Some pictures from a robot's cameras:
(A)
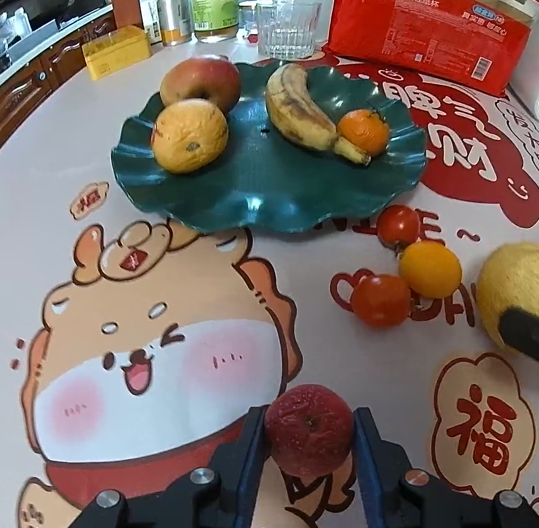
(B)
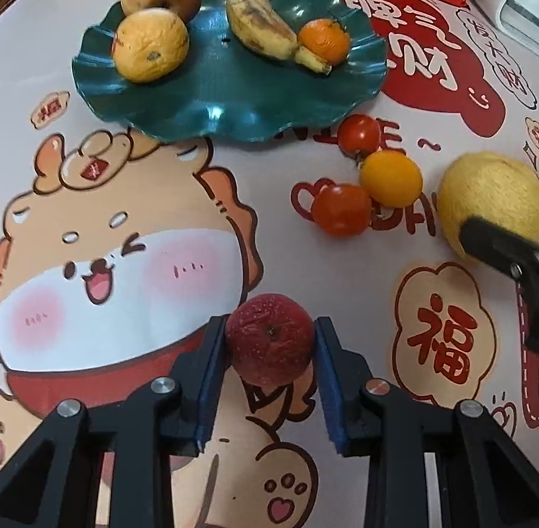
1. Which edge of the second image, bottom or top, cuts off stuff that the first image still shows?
top
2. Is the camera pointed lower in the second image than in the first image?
yes
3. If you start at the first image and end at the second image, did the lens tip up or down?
down
